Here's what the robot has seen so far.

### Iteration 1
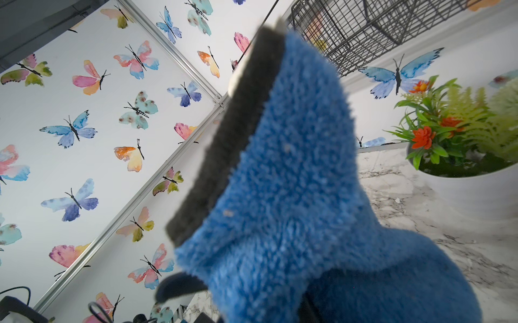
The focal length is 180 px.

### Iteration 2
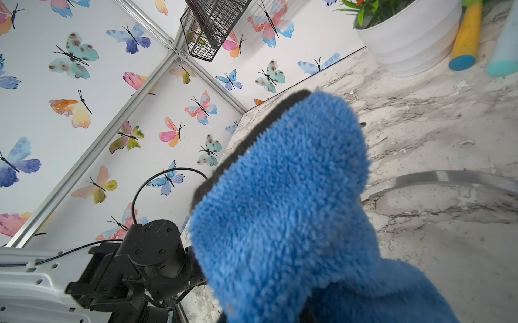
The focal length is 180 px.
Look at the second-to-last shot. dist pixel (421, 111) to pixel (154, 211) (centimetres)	85
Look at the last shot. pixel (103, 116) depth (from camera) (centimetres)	65

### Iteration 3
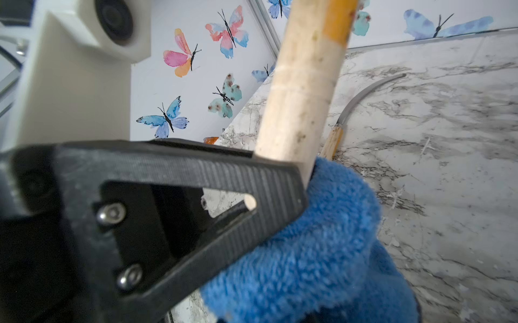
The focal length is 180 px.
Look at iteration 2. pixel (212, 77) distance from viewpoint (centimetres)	86
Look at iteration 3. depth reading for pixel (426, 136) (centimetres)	27
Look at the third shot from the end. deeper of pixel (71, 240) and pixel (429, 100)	pixel (71, 240)
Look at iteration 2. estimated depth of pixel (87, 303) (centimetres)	23
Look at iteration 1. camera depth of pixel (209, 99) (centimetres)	85
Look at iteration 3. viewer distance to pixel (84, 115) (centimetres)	7
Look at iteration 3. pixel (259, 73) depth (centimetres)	70
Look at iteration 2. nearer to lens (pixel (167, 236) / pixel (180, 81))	pixel (167, 236)
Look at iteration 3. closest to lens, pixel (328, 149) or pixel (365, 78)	pixel (328, 149)
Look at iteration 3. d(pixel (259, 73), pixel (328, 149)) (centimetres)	49
